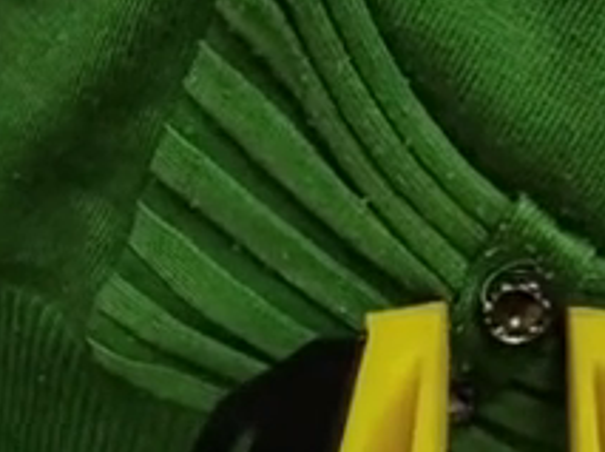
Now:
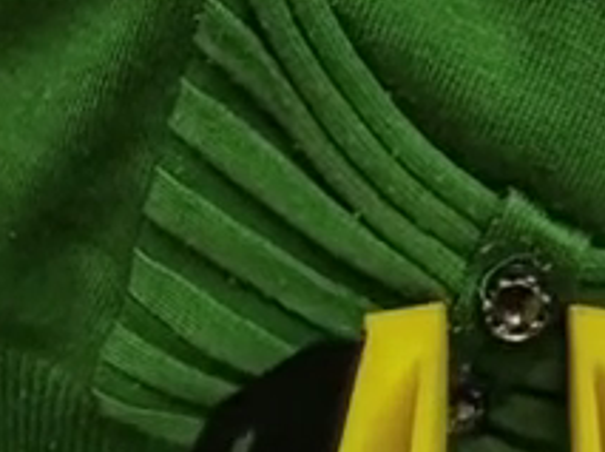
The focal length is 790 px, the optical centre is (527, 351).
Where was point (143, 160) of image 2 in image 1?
[153, 116]
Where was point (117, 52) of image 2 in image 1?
[136, 5]
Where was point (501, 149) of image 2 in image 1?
[516, 151]
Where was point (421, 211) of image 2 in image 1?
[429, 205]
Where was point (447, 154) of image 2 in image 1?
[461, 150]
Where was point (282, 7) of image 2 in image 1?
out of view
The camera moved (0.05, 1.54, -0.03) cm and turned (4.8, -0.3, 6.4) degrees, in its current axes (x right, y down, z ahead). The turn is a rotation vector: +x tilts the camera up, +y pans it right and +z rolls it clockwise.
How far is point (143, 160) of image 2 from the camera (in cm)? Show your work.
In image 1: (153, 116)
Lens distortion: too large to triangulate
Estimated depth ≈ 17.8 cm
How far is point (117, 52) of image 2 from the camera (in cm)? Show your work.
In image 1: (136, 5)
Lens distortion: too large to triangulate
Estimated depth ≈ 17.1 cm
